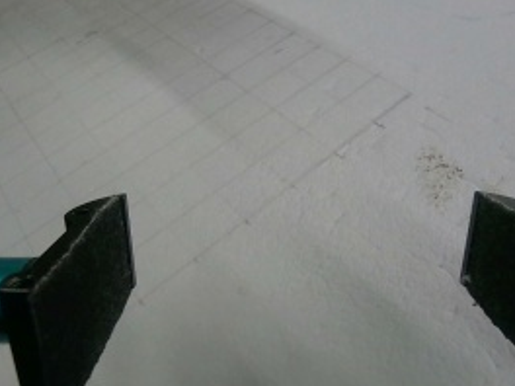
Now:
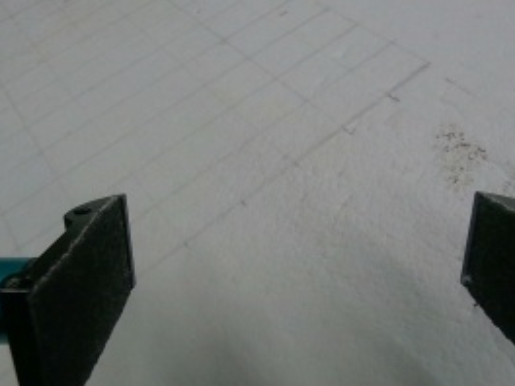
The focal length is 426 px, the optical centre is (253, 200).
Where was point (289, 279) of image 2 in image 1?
[290, 288]
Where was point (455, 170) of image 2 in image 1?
[436, 188]
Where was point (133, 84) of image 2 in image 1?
[143, 117]
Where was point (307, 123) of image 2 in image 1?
[302, 149]
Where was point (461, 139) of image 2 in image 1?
[440, 160]
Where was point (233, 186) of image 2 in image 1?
[236, 207]
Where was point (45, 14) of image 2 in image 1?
[60, 55]
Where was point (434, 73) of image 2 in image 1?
[415, 102]
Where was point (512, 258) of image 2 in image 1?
on the gripper
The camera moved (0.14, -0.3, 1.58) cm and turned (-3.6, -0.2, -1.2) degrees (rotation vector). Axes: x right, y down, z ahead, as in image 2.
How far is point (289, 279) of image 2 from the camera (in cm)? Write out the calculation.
In image 1: (290, 288)
Lens distortion: small
Corrected for the turn = (290, 288) rotated by (3.6, 0.2, 1.2) degrees = (290, 261)
Shift in y = 261 − 279 = -18 px
Pixels from centre = 261 − 200 = 61 px
Depth = (focal length × move down − pixels from centre × move ahead) / shift = (426 × (-0.3) − 61 × 1.58) / (-18) = (-127.8 − 96.38) / (-18) = -224.18 / (-18) = 12.5 cm
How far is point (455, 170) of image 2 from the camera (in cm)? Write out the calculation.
In image 1: (436, 188)
Lens distortion: small
Corrected for the turn = (436, 188) rotated by (3.6, 0.2, 1.2) degrees = (439, 165)
Shift in x = 439 − 455 = -16 px
Pixels from centre = 439 − 253 = 186 px
Depth = (focal length × move right − pixels from centre × move ahead) / shift = (426 × 0.14 − 186 × 1.58) / (-16) = (59.64 − 293.88) / (-16) = -234.24 / (-16) = 14.6 cm
